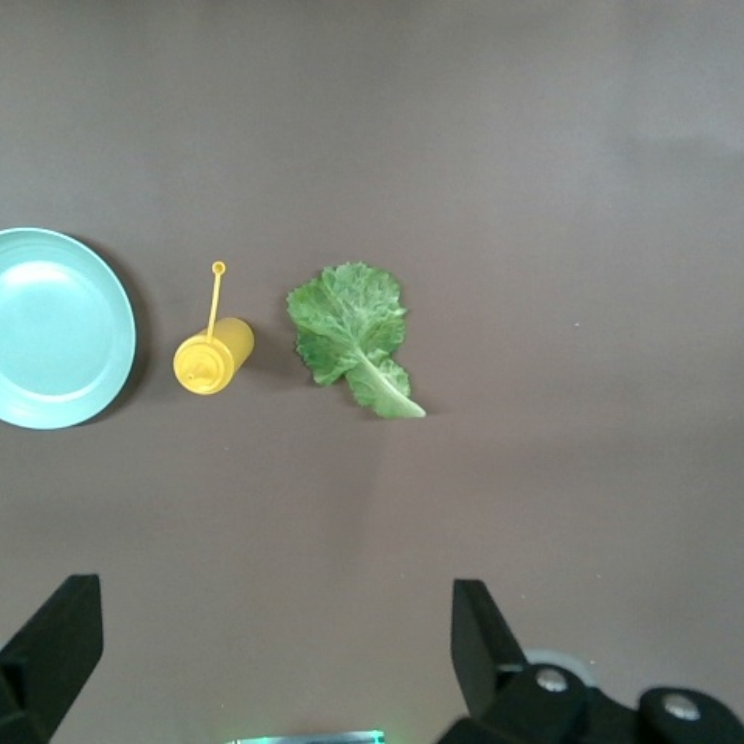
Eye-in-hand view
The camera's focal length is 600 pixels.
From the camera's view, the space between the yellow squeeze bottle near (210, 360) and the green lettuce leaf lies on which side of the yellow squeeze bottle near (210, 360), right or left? Right.
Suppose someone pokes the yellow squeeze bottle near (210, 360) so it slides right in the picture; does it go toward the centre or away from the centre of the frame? Toward the centre.
